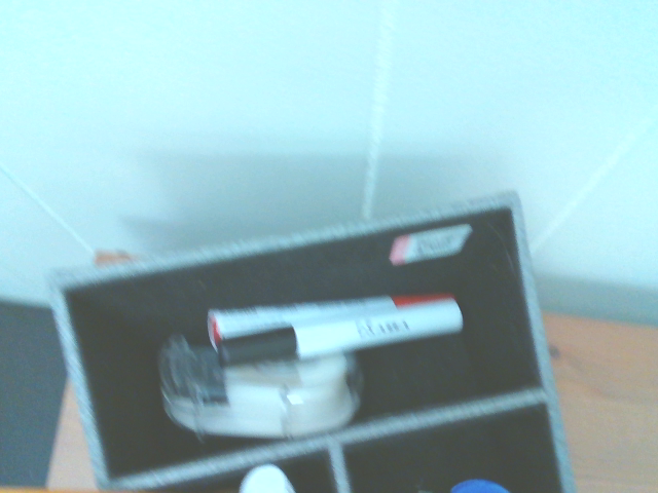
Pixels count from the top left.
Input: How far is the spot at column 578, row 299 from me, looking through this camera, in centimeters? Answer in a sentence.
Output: The spot at column 578, row 299 appears at a camera distance of 45 cm.
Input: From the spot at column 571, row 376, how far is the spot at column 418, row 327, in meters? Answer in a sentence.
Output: Taking depth into account, the spot at column 571, row 376 and the spot at column 418, row 327 are 0.11 m apart.
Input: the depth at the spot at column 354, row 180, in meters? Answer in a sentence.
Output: In this image, the depth of the spot at column 354, row 180 is roughly 0.32 m.
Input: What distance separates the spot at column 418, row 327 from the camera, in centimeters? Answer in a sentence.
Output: In camera coordinates, the spot at column 418, row 327 has a depth of 31 cm.
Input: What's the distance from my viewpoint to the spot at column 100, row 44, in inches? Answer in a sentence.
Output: The range from the camera to the spot at column 100, row 44 is 9 in.
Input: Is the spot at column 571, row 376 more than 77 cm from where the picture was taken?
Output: nope
